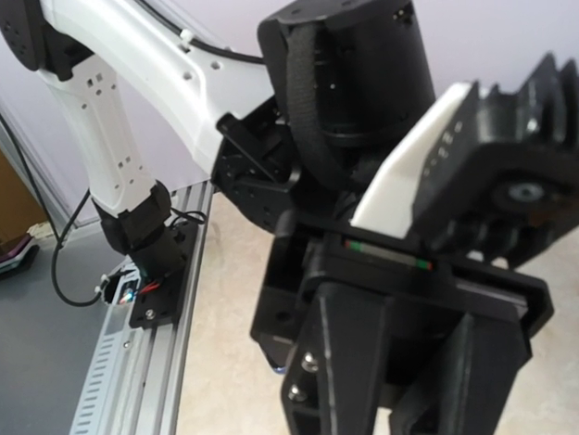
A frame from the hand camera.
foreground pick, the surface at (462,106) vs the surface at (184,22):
surface at (462,106)
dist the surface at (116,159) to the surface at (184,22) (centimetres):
23.4
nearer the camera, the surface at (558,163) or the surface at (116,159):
surface at (558,163)
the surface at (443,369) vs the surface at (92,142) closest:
surface at (443,369)
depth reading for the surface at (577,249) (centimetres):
43.7
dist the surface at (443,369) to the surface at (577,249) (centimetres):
39.2
